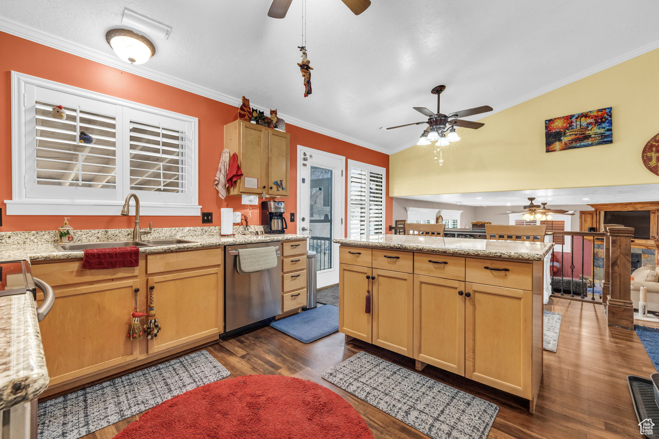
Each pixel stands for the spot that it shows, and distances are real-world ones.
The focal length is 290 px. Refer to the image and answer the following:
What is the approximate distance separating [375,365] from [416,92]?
332 cm

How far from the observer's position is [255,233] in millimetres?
3486

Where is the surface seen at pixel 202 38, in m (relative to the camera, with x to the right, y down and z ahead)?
(-1.07, -1.53, 2.42)

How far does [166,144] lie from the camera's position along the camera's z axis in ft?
9.58

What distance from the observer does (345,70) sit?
3.16 m

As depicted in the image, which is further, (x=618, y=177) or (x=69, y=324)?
(x=618, y=177)

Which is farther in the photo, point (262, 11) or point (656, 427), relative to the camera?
point (262, 11)

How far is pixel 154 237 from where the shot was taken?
8.97 feet

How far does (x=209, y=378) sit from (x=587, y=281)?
9.80 metres

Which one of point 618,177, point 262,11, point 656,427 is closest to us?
point 656,427

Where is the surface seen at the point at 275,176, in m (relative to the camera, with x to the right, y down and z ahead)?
(-0.65, -0.52, 3.46)

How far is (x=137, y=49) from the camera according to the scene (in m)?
2.24

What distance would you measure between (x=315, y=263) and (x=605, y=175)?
3.91 meters

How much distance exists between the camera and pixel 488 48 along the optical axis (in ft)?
10.2

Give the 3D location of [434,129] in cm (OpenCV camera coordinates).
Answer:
(131, -112, 359)

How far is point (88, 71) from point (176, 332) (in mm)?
2297

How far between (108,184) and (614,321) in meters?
5.09

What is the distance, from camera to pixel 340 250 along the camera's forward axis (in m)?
2.56

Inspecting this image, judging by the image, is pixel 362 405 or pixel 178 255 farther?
pixel 178 255

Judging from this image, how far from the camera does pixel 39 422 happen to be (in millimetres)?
1622

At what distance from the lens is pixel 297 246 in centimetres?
326

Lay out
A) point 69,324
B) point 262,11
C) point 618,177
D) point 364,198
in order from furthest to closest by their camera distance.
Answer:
point 364,198, point 618,177, point 262,11, point 69,324

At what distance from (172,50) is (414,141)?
4146mm
